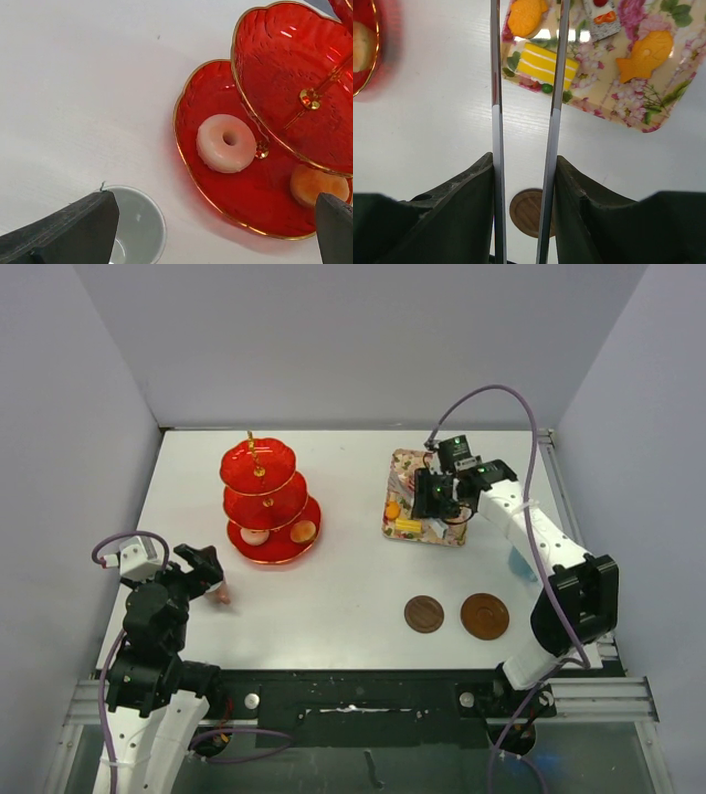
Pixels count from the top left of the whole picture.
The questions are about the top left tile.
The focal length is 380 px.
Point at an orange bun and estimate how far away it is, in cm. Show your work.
Position in the image: (316, 185)
Edges: (289, 183), (352, 201)
Apparent span = √((352 - 289)² + (201 - 183)²) = 66 px
True span ≈ 7.8 cm
Depth = focal length · true span / apparent span = 380 · 7.8 / 66 = 44.9 cm
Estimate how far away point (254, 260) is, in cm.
40.0
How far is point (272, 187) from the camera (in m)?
0.441
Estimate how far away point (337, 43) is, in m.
0.384
